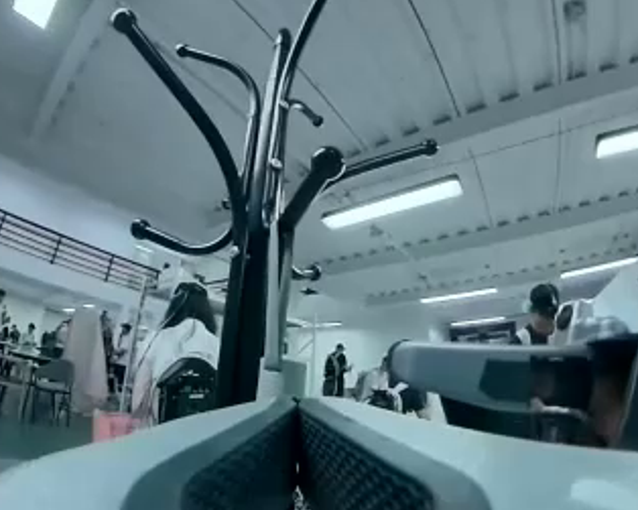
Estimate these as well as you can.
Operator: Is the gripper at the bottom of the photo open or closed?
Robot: Closed, or nearly so.
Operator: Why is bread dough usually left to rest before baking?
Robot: Resting lets the yeast produce gas so that the dough rises.
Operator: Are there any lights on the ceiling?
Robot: Yes, there are bright lights on the ceiling.
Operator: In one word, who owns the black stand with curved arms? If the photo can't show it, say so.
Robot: Unknown
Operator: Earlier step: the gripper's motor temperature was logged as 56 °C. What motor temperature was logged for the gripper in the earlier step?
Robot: The logged motor temperature was 56 °C.
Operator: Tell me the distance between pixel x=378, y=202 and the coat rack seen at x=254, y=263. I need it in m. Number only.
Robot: 2.20
